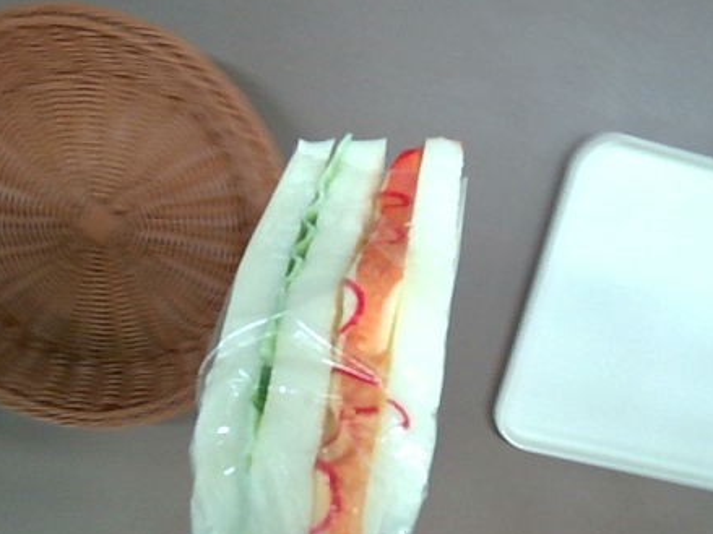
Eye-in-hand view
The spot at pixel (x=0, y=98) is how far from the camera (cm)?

46.5

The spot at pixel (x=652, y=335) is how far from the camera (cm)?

50.9

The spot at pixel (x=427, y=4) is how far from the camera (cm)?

46.6

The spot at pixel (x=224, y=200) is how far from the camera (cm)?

47.7

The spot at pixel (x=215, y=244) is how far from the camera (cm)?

48.4

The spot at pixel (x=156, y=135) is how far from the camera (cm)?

46.8

